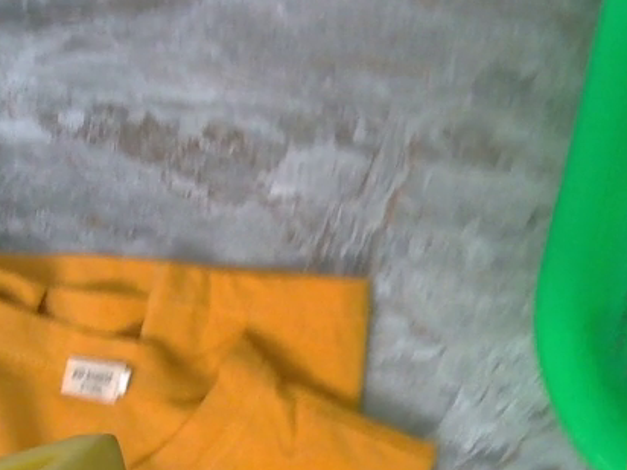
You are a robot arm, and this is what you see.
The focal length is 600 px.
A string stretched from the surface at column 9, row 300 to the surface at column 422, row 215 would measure 210 millimeters.
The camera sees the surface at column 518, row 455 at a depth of 259 millimeters.
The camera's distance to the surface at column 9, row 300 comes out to 309 millimeters.
